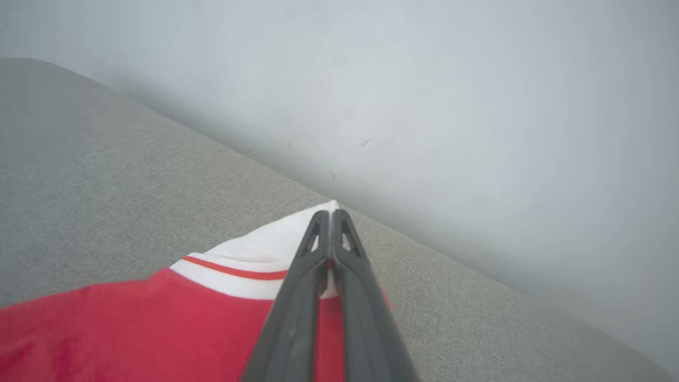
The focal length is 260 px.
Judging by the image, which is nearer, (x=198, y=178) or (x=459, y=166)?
(x=198, y=178)

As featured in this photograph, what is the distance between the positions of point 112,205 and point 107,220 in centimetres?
1.7

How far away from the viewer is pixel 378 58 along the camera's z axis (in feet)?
0.972

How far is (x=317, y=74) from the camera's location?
1.112 feet

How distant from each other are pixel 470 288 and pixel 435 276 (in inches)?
1.46

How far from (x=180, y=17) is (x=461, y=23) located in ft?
1.252

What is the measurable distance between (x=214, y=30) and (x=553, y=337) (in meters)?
0.544

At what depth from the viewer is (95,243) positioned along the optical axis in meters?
0.212

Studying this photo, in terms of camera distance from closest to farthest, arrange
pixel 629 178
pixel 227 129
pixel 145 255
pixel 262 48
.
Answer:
pixel 145 255
pixel 629 178
pixel 262 48
pixel 227 129

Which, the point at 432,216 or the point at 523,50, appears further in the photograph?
the point at 432,216

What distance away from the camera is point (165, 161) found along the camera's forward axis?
0.281 m

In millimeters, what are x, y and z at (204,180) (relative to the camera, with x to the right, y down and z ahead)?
(-145, -31, 274)

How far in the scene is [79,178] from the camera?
24.8 centimetres

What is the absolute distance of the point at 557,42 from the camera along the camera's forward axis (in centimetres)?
22.3

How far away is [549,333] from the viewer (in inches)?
9.33

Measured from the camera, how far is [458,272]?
261mm

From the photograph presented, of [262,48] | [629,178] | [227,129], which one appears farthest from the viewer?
[227,129]

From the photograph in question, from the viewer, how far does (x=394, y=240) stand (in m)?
0.273

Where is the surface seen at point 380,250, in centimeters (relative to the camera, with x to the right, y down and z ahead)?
(4.0, 4.1, 26.0)

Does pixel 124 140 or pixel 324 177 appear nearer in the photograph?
pixel 124 140

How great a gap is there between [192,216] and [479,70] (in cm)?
32.2

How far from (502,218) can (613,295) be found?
0.696ft

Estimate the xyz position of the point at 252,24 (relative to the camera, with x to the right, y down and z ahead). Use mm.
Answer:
(-115, -240, 331)
